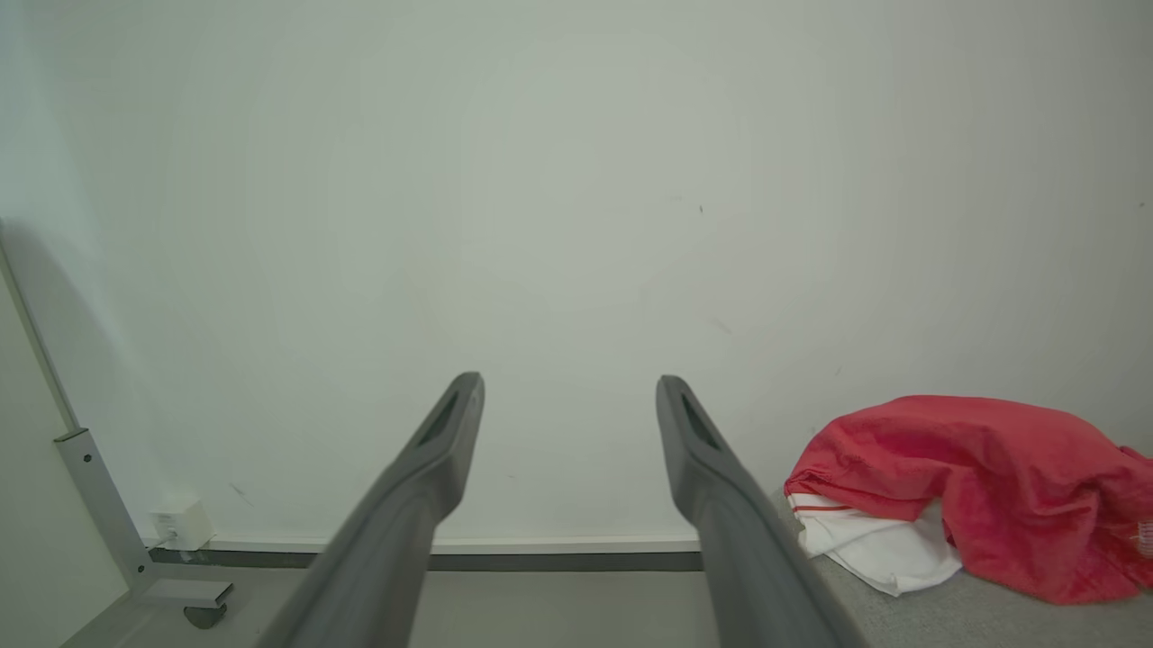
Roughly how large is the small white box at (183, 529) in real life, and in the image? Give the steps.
Physical span ~ 9.9 cm
Endpoints: (173, 503), (192, 550)
Span in the image = sqrt((192 - 173)**2 + (550 - 503)**2) = 51 px
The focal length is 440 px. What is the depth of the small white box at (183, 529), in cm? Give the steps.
Distance from the camera = focal length * physical span / span in the image = 440 * 9.9 / 51 = 85.4 cm
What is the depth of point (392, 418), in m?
0.736
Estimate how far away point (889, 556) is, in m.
0.307
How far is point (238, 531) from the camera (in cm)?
86.2
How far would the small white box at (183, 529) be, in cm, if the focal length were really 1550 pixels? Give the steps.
Distance from the camera = focal length * physical span / span in the image = 1550 * 9.9 / 51 = 300.9 cm
